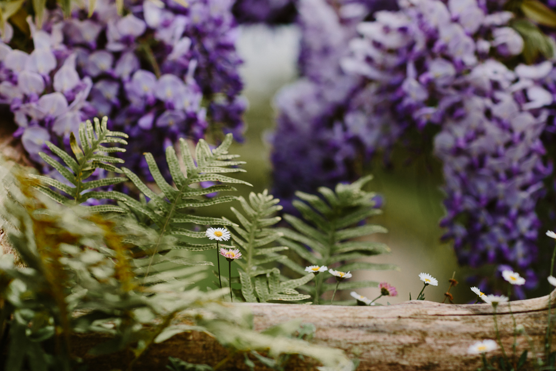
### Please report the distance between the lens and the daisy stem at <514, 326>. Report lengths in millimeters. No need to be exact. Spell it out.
Three hundred twenty-five millimetres

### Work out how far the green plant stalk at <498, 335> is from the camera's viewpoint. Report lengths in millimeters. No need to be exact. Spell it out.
Three hundred twenty-four millimetres

